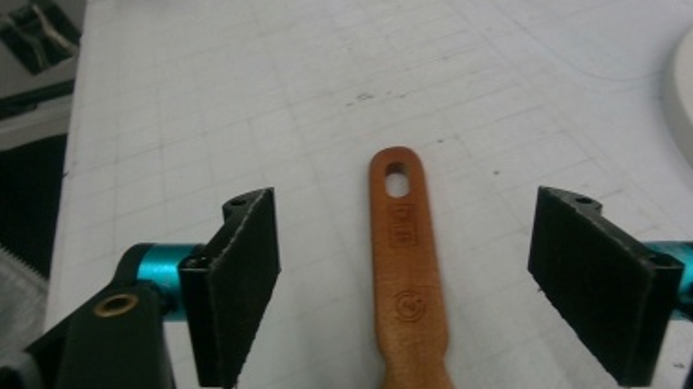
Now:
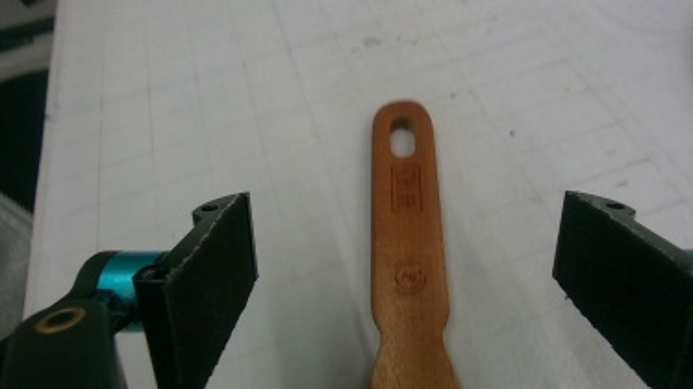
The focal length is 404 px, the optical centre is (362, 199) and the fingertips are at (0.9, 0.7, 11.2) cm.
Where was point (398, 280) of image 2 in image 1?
[399, 310]
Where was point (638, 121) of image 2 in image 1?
[608, 157]
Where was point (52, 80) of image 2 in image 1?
[71, 140]
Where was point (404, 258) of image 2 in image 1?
[404, 289]
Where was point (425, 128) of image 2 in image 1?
[417, 170]
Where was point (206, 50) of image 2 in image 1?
[214, 109]
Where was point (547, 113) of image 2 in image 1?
[527, 154]
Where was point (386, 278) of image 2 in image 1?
[388, 309]
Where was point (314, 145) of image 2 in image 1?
[315, 190]
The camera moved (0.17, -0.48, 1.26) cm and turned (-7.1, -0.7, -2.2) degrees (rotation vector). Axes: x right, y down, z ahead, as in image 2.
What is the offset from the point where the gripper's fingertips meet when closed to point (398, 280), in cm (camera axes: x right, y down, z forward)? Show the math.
In image 1: (399, 310)
Lens distortion: small
With the camera's turn undone = (399, 310) rotated by (7.1, 0.7, 2.2) degrees = (400, 259)
Disparity in y = 259 − 280 = -21 px
Pixels from centre = 259 − 199 = 60 px
Depth = (focal length × move down − pixels from centre × move ahead) ÷ disparity = (404 × (-0.48) − 60 × 1.26) ÷ (-21) = (-193.92 − 75.6) ÷ (-21) = -269.52 ÷ (-21) = 12.8 cm
Right of the camera = (x − centre x) × depth ÷ focal length = (398 − 362) × 12.8 ÷ 404 = 1.1 cm
Down from the camera = (y − centre y) × depth ÷ focal length = (280 − 199) × 12.8 ÷ 404 = 2.6 cm
From the fingertips = (right, down, depth) − fingertips = (1.1, 2.6, 12.8) − (0.9, 0.7, 11.2) = (0.2, 1.9, 1.6) cm
Between the fingers? no
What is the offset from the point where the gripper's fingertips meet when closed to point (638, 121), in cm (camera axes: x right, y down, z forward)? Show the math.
In image 1: (608, 157)
Lens distortion: small
With the camera's turn undone = (608, 157) rotated by (7.1, 0.7, 2.2) degrees = (622, 115)
Disparity in x = 622 − 638 = -16 px
Pixels from centre = 622 − 362 = 260 px
Depth = (focal length × move right − pixels from centre × move ahead) ÷ disparity = (404 × 0.17 − 260 × 1.26) ÷ (-16) = (68.68 − 327.6) ÷ (-16) = -258.92 ÷ (-16) = 16.2 cm
Right of the camera ≈ 11.2 cm
Down from the camera ≈ -3.2 cm
From the fingertips = (right, down, depth) − fingertips = (11.2, -3.2, 16.2) − (0.9, 0.7, 11.2) = (10.3, -3.9, 5.0) cm
Between the fingers? no
